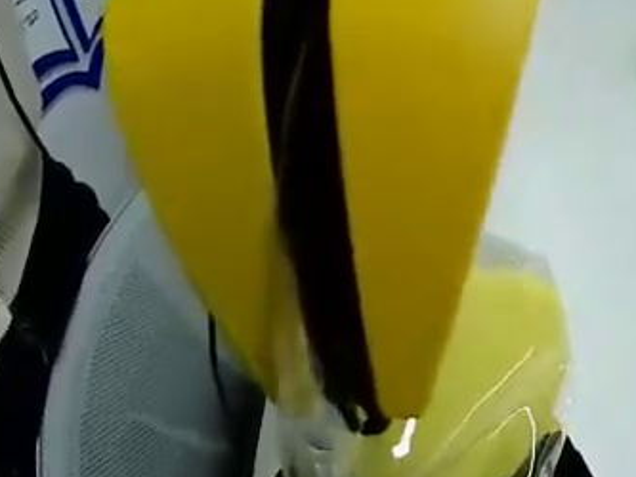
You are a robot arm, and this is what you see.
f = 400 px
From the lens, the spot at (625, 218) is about 35.7 cm away.
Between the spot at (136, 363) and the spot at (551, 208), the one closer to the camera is the spot at (136, 363).
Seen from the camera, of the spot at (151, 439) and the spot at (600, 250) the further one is the spot at (600, 250).
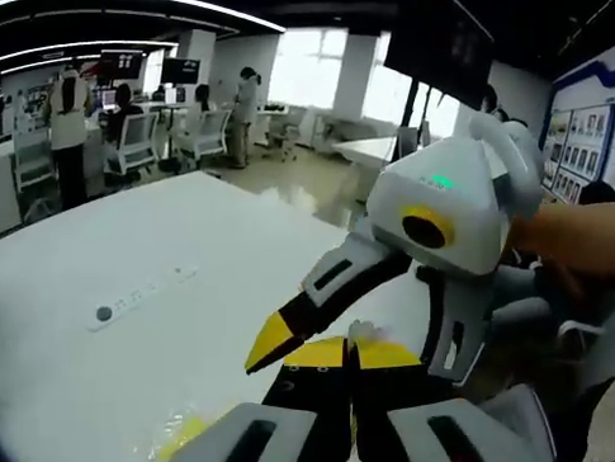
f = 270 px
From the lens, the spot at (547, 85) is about 253.2 cm away.
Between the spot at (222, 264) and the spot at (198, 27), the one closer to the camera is the spot at (222, 264).
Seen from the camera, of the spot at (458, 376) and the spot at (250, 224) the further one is the spot at (250, 224).
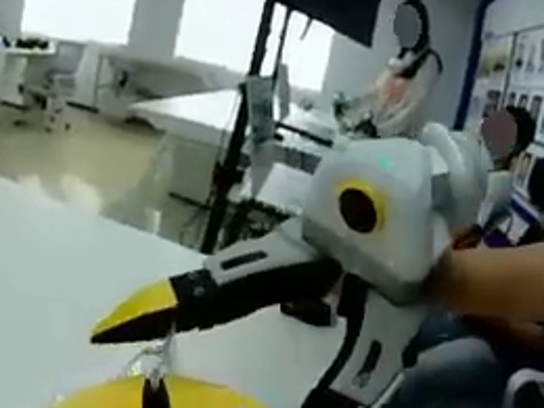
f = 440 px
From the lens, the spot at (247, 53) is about 470.3 cm away.
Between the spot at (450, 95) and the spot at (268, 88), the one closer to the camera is the spot at (268, 88).
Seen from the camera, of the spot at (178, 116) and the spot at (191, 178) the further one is the spot at (191, 178).
